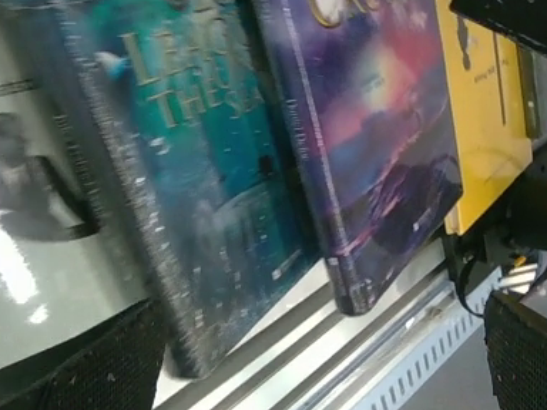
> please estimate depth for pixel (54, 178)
21.6cm.
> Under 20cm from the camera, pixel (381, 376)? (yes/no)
No.
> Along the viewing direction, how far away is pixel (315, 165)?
25.0cm.
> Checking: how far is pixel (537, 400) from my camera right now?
10.4cm.
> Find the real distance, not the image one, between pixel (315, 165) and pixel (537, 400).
16.0cm.
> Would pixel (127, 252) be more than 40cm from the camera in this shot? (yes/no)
No.
